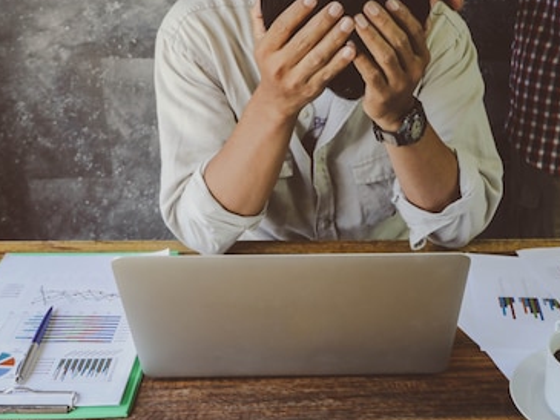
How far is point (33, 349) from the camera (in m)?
0.940
